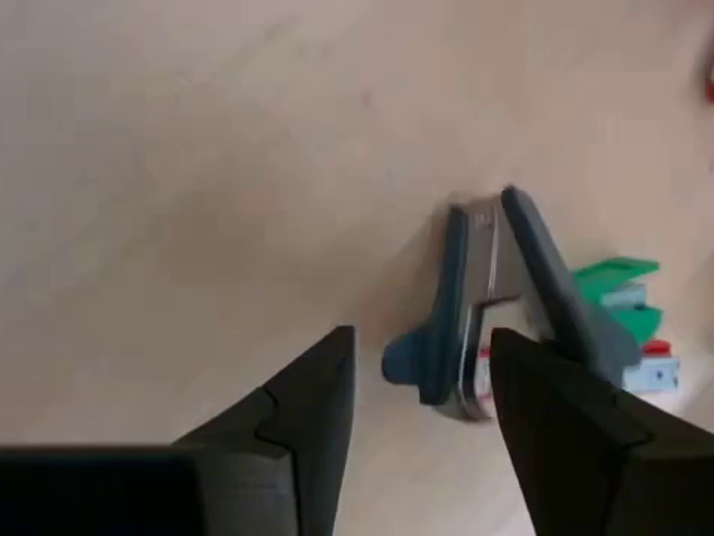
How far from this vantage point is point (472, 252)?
0.12 m

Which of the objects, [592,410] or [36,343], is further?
[36,343]

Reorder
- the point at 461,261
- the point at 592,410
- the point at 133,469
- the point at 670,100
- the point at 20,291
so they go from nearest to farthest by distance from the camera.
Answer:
the point at 133,469 → the point at 592,410 → the point at 20,291 → the point at 461,261 → the point at 670,100

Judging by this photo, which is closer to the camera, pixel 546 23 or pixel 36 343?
pixel 36 343

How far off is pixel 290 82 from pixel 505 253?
2.50 inches

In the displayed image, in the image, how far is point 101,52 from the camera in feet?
0.30

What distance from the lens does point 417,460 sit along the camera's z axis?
0.14 m

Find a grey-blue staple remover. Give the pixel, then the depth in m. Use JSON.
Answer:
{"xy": [482, 305], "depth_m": 0.117}

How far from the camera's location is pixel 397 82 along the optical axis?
0.11m

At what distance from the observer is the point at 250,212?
0.11 m

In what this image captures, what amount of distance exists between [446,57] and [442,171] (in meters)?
0.03

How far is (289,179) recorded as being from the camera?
0.11 metres

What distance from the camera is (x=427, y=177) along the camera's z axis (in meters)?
0.12

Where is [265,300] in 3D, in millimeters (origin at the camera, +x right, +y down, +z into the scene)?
(-21, 7, 114)

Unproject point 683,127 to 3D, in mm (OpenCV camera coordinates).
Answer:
(107, -46, 152)

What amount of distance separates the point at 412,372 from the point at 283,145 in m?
0.07

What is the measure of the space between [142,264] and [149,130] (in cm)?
2.7

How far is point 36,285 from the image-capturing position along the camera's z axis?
97 mm
